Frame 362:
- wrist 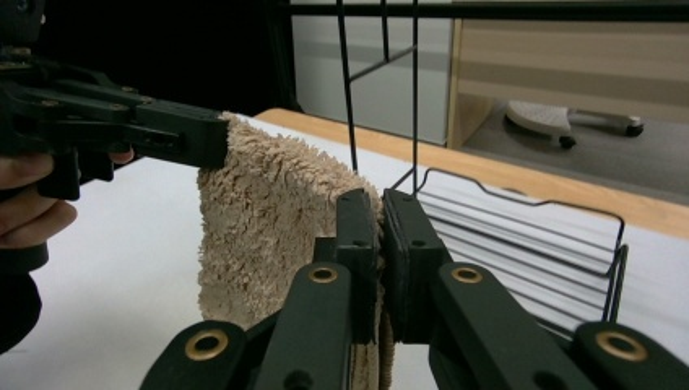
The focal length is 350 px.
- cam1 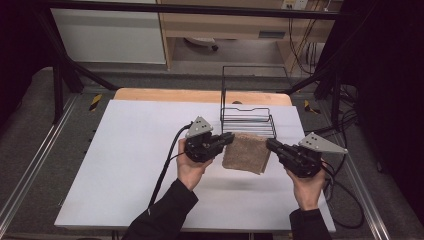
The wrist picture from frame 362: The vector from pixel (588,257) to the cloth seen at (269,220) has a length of 33.2 centimetres.
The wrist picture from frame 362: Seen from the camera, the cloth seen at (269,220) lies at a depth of 16.0 centimetres.
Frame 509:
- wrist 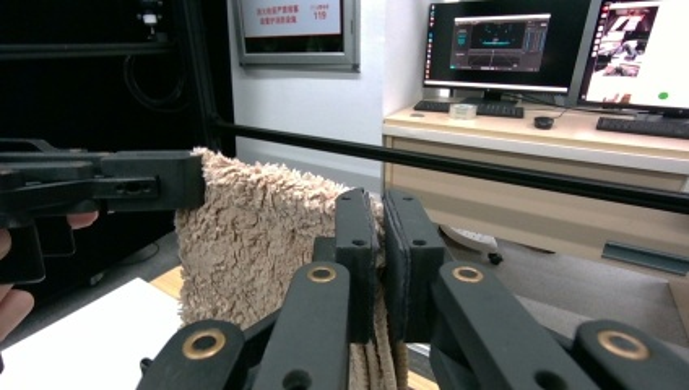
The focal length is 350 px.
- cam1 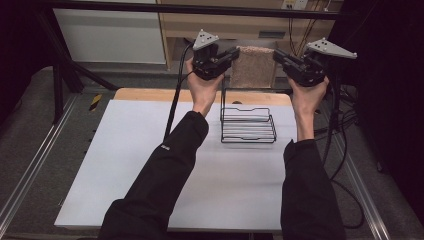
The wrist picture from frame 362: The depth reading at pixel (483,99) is 185.5 centimetres.
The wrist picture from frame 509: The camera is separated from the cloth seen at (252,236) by 15.7 centimetres.
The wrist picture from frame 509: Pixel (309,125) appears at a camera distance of 157.9 centimetres.
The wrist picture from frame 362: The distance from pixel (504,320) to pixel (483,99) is 200.2 centimetres.
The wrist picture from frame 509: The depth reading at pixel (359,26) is 130.2 centimetres.
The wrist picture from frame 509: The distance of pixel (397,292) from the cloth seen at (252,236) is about 9.2 centimetres.
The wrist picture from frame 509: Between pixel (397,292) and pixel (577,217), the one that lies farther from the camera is pixel (577,217).
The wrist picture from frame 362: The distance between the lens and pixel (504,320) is 5.6 centimetres.
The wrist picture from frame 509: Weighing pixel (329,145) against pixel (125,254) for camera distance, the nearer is pixel (329,145).
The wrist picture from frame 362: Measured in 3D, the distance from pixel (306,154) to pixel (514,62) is 143.5 centimetres.
